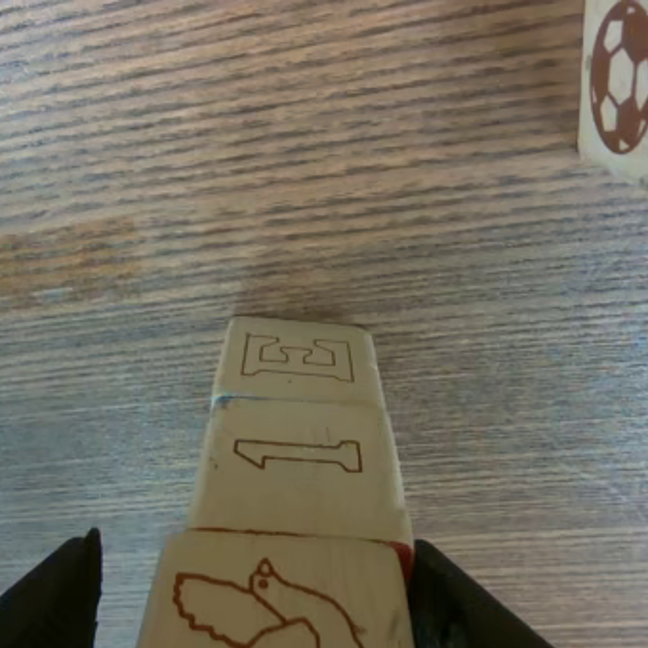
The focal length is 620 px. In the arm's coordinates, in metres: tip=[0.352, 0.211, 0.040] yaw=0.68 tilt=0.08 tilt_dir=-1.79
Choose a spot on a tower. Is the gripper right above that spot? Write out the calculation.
Tower: pixel (290, 458)
Where the gripper would land: (265, 390)
Offset right in the picture ~ 0.005 m
Offset up in the picture ~ 0.018 m (as if seen from straight overhead; perspective puts the point's pixel below the landing spot)
Picture right, in the arm's axes = (cos(yaw), sin(yaw)) = (cos(0.68), sin(0.68)) = (0.778, 0.629)
Picture up, in the arm's axes = (-sin(yaw), cos(yaw)) = (-0.629, 0.778)
Move = offset right * picture right + offset up * picture up = 0.005 * (0.778, 0.629) + 0.018 * (-0.629, 0.778) = (-0.007, 0.017) m
New position = tip + move = (0.352, 0.211) + (-0.007, 0.017) = (0.345, 0.228) m
Distance to move = sqrt((-0.007)**2 + 0.017**2) = 0.018 m
Lined up (within 0.02 m)? 0.018 < 0.02, so yes
